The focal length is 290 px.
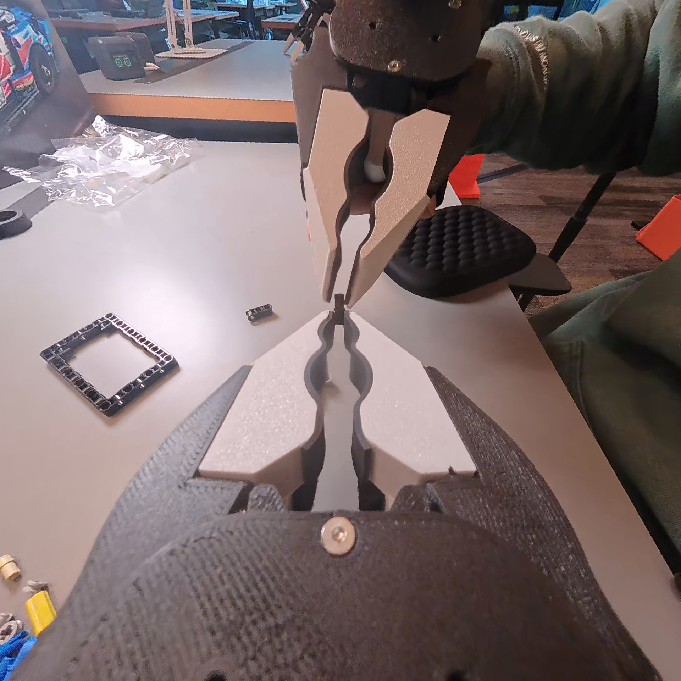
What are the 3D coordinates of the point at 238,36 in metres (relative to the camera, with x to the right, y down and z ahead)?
(-1.432, -4.256, 3.998)

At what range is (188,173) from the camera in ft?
1.50

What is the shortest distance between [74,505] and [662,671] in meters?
0.30

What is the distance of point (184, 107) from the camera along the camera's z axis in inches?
20.74

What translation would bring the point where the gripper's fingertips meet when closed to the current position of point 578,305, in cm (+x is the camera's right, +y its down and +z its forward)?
(25.9, -2.4, 15.9)

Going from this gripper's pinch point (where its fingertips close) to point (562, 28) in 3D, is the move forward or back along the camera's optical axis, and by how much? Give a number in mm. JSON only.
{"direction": "forward", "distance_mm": 54}

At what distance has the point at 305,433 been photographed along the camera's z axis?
0.07 metres

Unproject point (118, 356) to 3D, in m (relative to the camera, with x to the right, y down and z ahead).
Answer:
(-0.177, 0.013, 0.228)

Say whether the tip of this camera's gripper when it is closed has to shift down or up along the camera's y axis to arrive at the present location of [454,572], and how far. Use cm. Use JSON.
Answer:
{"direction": "down", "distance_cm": 5.2}

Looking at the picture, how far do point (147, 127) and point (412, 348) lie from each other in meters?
0.69

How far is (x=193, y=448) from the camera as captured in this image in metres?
0.07

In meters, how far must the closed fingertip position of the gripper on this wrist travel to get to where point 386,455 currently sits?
0.10

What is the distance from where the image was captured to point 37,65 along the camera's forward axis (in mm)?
413

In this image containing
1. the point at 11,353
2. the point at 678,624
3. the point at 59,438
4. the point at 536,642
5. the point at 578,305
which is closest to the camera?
the point at 536,642

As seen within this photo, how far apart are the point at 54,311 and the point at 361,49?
31.5 cm

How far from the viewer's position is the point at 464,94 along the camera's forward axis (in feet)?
0.45

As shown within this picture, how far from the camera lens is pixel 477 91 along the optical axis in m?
0.14

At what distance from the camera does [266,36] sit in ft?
12.86

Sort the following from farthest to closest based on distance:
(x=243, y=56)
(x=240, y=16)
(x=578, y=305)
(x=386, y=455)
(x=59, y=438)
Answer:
(x=240, y=16) → (x=243, y=56) → (x=578, y=305) → (x=59, y=438) → (x=386, y=455)

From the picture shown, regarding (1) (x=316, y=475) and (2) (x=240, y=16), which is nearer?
(1) (x=316, y=475)

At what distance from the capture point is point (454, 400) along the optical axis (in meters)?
0.08

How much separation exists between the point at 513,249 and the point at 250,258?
28.8 centimetres

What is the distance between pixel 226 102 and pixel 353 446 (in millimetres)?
643

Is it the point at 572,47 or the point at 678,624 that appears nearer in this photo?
the point at 678,624

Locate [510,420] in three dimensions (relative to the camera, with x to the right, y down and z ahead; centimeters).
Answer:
(12.0, 5.7, 20.3)

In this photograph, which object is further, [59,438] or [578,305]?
[578,305]

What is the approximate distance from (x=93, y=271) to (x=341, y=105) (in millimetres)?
303
